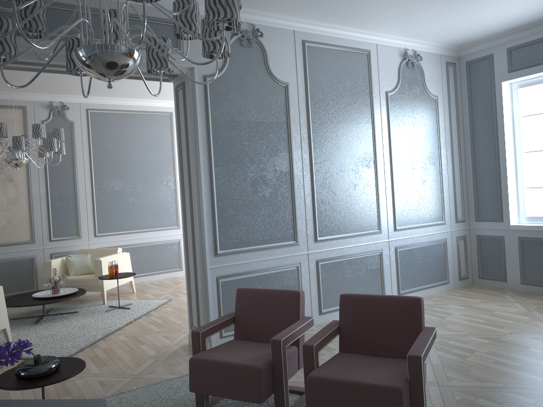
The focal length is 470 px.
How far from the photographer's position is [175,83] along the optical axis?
12.7 feet

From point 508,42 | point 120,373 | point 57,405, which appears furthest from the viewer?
point 508,42

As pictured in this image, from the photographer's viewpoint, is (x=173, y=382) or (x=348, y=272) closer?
(x=173, y=382)

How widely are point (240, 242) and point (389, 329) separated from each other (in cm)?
167

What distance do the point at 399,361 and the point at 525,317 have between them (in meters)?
2.35

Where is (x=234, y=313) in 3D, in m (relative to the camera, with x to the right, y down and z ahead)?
(-0.23, 0.75, 3.00)

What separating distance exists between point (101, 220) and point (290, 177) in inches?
148

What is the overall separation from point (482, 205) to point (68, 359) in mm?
4548

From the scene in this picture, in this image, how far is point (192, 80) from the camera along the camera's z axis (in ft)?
6.04

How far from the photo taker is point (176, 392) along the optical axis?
9.61 feet

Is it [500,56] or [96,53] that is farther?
[500,56]

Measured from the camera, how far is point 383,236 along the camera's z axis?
186 inches

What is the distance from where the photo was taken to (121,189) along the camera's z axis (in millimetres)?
6945

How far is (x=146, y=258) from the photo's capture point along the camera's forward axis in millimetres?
7111

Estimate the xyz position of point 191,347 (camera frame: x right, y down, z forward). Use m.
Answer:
(-0.66, 1.24, 3.84)

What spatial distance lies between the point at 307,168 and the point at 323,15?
135cm

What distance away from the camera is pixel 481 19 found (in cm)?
448

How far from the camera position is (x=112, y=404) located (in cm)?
282

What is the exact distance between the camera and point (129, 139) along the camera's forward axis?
23.0 feet

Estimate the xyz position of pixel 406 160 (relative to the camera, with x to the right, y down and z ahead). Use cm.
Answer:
(142, -37, 495)

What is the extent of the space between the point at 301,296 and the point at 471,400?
42.9 inches

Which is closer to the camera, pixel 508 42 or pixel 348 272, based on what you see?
pixel 348 272

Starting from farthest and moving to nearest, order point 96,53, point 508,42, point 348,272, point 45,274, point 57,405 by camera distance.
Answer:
point 45,274
point 508,42
point 348,272
point 57,405
point 96,53
